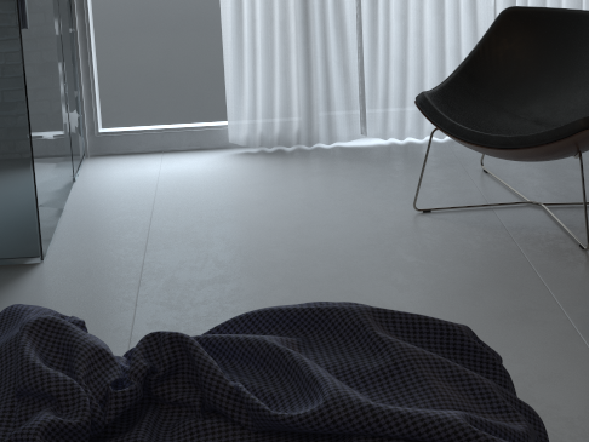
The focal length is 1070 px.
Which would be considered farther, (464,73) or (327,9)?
(327,9)

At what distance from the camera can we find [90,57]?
188 inches

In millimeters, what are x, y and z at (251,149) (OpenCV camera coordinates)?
(-197, -326, 4919)

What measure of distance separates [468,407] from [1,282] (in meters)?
2.26

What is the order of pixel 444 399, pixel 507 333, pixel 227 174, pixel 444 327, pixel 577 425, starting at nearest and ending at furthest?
1. pixel 444 399
2. pixel 444 327
3. pixel 577 425
4. pixel 507 333
5. pixel 227 174

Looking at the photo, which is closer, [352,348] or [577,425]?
[352,348]

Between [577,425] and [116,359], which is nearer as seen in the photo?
[116,359]

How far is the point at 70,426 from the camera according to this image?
1.71 meters

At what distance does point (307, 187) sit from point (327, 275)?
863 mm

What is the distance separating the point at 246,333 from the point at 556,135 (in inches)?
75.7

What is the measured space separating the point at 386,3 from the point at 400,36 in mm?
168

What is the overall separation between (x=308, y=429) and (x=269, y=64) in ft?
10.5

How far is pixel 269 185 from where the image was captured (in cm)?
445

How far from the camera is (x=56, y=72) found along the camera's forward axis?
166 inches

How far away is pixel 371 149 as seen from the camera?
4.85 meters

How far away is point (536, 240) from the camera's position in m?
3.83

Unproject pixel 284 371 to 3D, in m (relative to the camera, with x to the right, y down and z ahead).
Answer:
(-0.02, 0.24, 1.82)

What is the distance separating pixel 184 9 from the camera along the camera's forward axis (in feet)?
15.6

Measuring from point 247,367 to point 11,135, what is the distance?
2039mm

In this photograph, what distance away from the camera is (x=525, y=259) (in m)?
3.68

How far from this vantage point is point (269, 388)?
1.81 m

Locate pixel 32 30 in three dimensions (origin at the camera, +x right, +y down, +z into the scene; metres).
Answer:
(-0.93, -0.66, 3.70)

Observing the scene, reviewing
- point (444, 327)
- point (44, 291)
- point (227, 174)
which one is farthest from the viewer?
point (227, 174)
